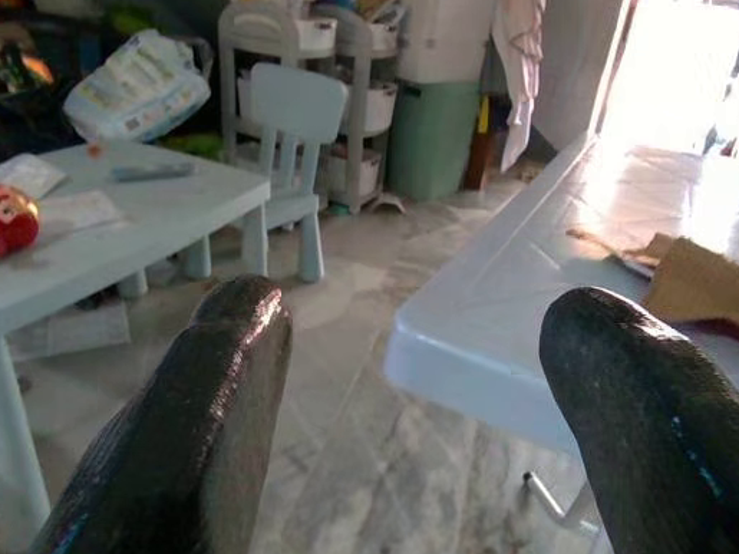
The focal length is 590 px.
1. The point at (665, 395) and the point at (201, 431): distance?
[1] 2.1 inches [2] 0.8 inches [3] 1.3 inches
1
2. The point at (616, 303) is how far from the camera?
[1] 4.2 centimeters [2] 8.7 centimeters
2
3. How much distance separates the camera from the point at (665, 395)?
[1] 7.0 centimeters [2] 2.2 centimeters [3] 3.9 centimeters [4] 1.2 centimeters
1
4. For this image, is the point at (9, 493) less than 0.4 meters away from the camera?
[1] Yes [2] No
2
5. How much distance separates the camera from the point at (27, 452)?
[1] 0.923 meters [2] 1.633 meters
1
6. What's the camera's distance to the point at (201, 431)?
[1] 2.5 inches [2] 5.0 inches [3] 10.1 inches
1
